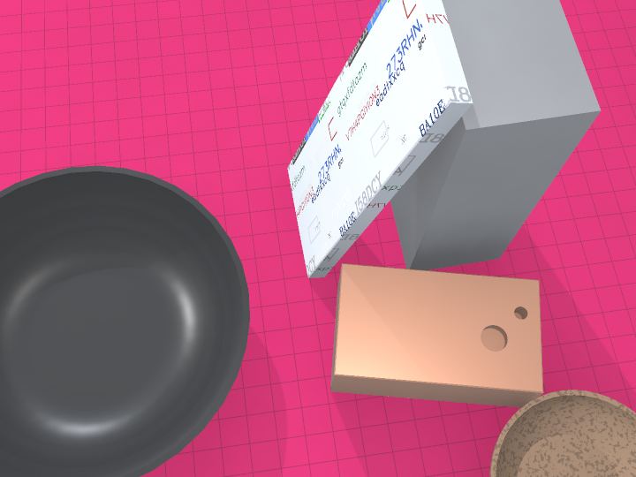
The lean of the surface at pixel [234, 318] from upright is 31°.
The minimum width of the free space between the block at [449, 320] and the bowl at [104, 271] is 3.8 cm.
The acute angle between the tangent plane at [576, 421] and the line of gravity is 48°.
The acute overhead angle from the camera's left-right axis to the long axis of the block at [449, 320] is 4°.
